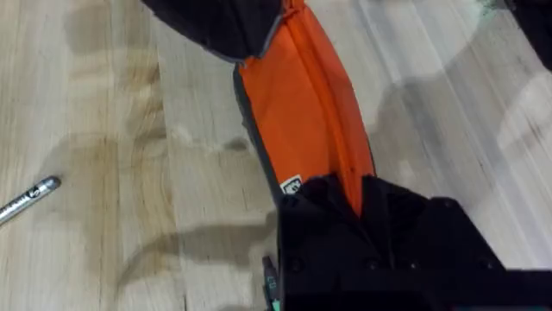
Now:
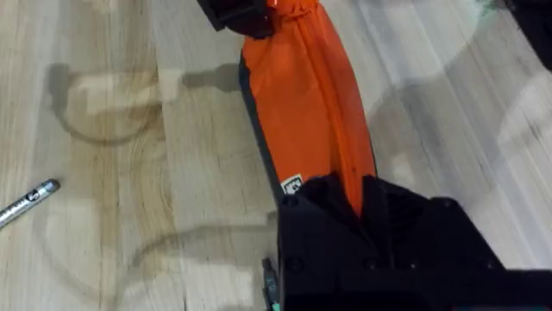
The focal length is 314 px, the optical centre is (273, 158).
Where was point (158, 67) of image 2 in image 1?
[159, 66]
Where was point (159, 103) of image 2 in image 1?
[160, 101]
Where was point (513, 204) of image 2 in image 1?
[513, 203]
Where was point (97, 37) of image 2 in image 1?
[98, 35]
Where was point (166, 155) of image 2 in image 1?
[166, 152]
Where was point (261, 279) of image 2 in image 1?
[262, 277]
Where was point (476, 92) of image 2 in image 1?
[476, 91]
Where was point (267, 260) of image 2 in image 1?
[268, 258]
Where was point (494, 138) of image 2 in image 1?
[494, 138]
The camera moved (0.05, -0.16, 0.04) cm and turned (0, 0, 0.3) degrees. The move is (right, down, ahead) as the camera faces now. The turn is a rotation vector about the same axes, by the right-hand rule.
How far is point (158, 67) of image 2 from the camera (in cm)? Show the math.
Same point in image 1: (159, 66)
Lens distortion: small
Without the rotation = (159, 66) rotated by (0, 0, -0.3) degrees = (159, 67)
Disparity in x = 159 - 158 = 1 px, too small to triangulate
Depth by eye: about 32.2 cm
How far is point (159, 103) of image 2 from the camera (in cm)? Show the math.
Same point in image 1: (160, 101)
Lens distortion: small
Without the rotation = (160, 101) rotated by (0, 0, -0.3) degrees = (160, 102)
Disparity in x = 160 - 159 = 1 px, too small to triangulate
Depth by eye: about 30.8 cm
